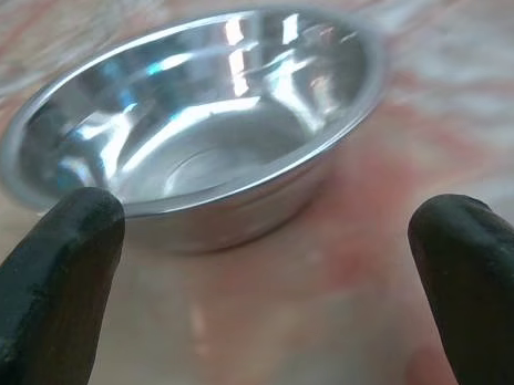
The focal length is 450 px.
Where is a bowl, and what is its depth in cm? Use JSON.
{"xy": [203, 116], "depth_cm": 19.5}
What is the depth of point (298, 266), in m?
0.135
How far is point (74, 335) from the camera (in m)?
0.072
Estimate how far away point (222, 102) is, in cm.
19.3
